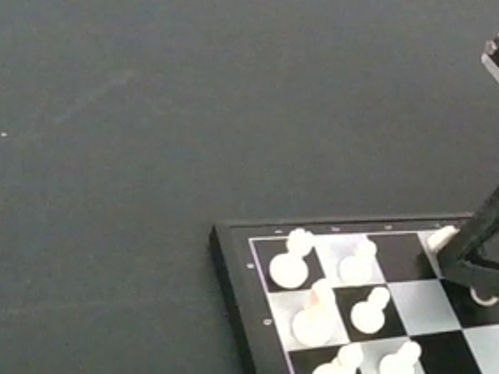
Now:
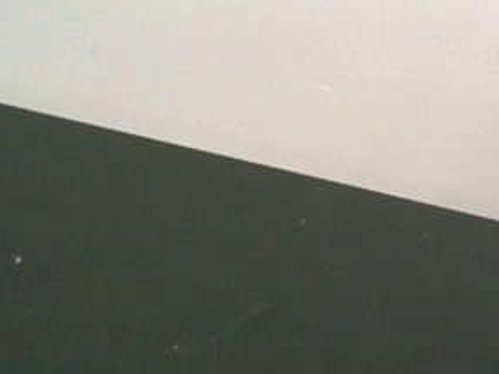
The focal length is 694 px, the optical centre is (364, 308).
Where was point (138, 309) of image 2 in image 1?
out of view
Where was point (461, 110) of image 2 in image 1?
out of view
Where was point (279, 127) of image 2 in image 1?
out of view
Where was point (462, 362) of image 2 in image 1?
[402, 125]
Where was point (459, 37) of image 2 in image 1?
out of view
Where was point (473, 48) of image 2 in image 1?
out of view
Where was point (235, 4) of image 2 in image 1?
out of view
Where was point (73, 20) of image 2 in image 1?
out of view
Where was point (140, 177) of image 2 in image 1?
out of view
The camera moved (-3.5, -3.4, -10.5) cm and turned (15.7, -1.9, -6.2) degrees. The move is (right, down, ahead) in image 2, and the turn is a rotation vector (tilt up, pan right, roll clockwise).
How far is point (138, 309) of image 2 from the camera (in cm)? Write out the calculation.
In image 1: out of view, so can't triangulate
Depth ≈ 47.3 cm
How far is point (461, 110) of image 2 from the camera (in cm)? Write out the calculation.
In image 1: out of view, so can't triangulate
Depth ≈ 71.6 cm
